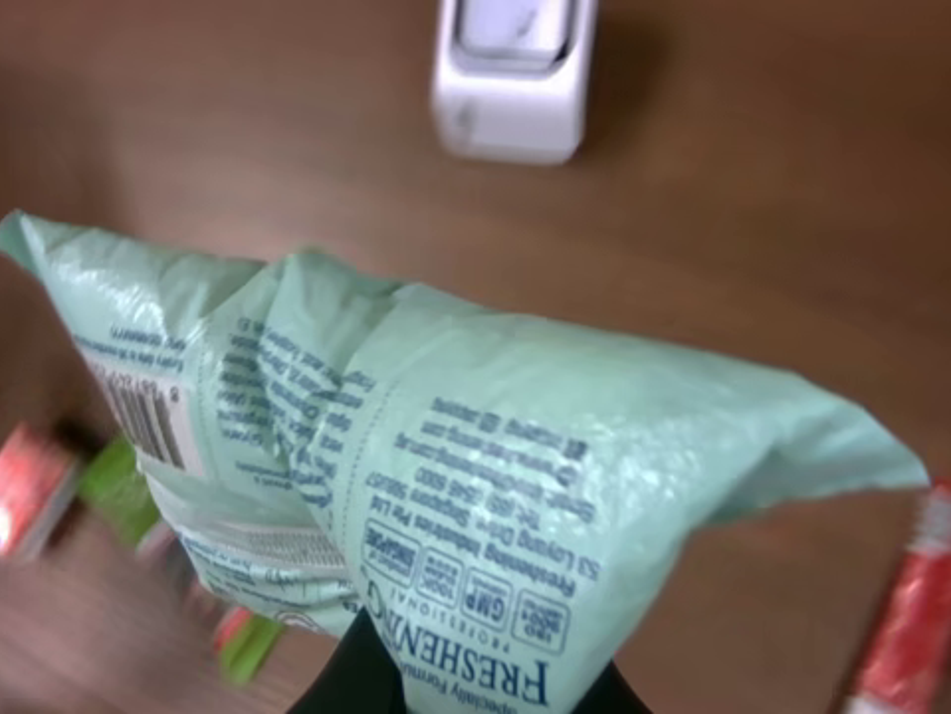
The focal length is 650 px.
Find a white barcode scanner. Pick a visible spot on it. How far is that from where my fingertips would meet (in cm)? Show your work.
Where the fingertips would meet: at (475, 591), depth ≈ 9.5 cm
White barcode scanner: at (516, 42), depth ≈ 36.8 cm
Ahead = object depth − fingertip depth = 36.8 − 9.5 = 27.3 cm
Right of the fingertips ≈ 2.3 cm
Down from the fingertips ≈ -21.5 cm
Straight-line distance = √(ahead² + right² + down²) = √(27.3² + 2.3² + (-21.5)²) = 34.8 cm
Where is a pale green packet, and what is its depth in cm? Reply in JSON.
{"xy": [508, 453], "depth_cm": 6.9}
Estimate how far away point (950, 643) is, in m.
0.33
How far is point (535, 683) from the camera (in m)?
0.06
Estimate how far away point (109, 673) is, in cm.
41.2
